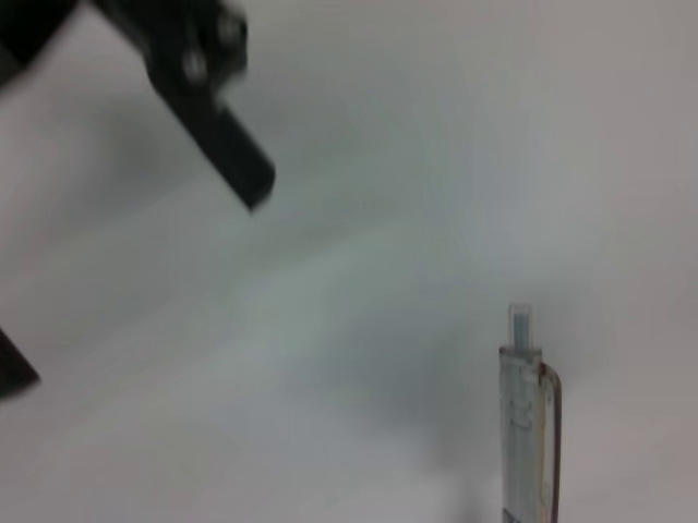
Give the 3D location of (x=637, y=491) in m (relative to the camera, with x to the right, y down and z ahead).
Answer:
(0.104, 0.085, 0.247)

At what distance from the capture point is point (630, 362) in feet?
0.827

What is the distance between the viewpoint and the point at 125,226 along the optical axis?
0.833ft

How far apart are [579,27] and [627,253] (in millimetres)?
92

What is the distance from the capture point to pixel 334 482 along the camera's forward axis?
0.247 meters

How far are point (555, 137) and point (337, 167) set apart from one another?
8.7 cm

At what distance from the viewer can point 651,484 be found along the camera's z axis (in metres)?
0.247

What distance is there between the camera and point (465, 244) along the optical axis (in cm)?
25.7

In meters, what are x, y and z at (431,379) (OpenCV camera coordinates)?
(0.028, 0.045, 0.251)

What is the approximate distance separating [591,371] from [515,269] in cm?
4.7

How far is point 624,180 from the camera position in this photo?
260 millimetres

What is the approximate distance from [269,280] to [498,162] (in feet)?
0.331

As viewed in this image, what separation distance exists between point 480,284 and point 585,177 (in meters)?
0.059

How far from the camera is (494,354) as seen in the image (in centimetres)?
25.2

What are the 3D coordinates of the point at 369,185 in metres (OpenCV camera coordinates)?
(0.005, -0.030, 0.259)

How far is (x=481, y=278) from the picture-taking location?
0.837 feet

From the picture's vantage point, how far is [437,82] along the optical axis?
0.864 feet

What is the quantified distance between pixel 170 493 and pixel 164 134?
5.36 inches
